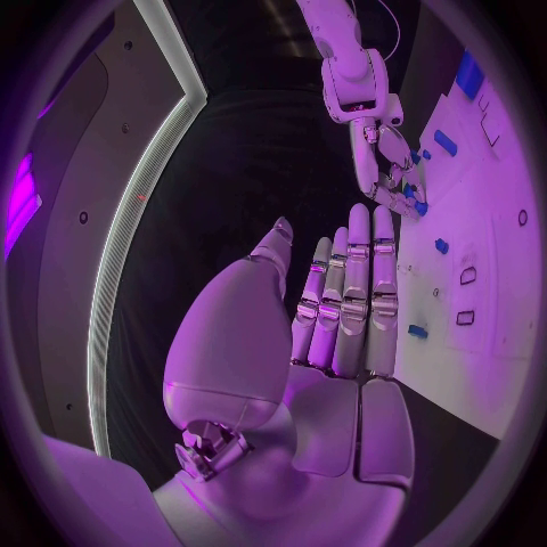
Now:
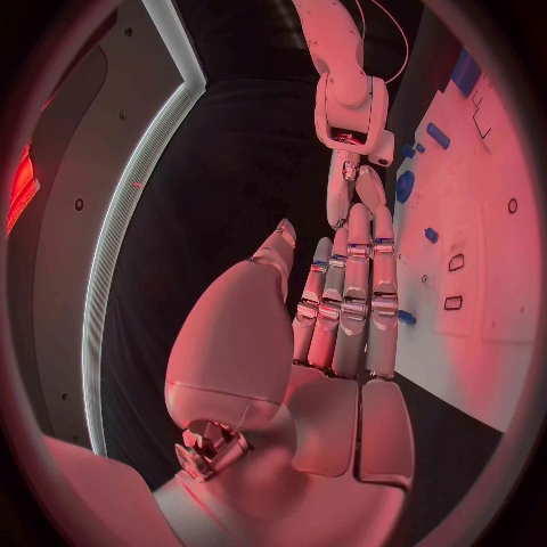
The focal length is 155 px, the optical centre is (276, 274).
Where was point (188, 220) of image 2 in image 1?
[192, 232]
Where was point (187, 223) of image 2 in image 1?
[191, 236]
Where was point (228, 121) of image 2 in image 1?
[230, 131]
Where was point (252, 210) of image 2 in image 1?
[256, 221]
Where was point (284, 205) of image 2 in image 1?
[289, 216]
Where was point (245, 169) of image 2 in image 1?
[248, 180]
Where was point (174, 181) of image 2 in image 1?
[178, 193]
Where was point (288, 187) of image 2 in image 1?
[293, 197]
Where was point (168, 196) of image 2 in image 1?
[171, 208]
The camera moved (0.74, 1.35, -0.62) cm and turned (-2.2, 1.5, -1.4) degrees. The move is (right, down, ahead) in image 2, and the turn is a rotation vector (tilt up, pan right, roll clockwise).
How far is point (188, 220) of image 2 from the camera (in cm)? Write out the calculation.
Same point in image 1: (192, 232)
Lens distortion: too large to triangulate
Estimated depth ≈ 71.5 cm
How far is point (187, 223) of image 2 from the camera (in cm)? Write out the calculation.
Same point in image 1: (191, 236)
Lens distortion: too large to triangulate
Estimated depth ≈ 71.4 cm
